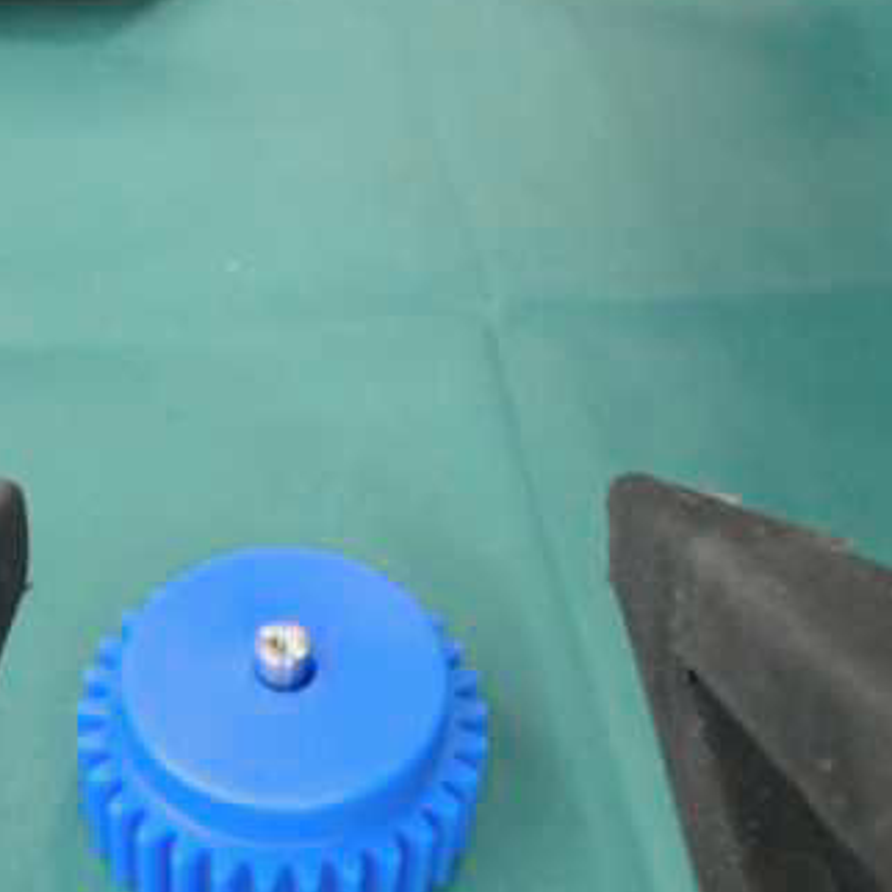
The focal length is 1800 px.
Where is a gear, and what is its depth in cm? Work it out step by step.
Position in the image: (278, 721)
Opposite edges: (78, 752), (486, 752)
Apparent size = 486 - 78 = 408 px
Physical size ~ 8.6 cm
Depth = focal length * physical size / apparent size = 1800 * 8.6 / 408 = 37.9 cm
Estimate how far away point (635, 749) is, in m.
0.418
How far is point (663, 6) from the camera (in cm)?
64.4
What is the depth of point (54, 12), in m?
0.617
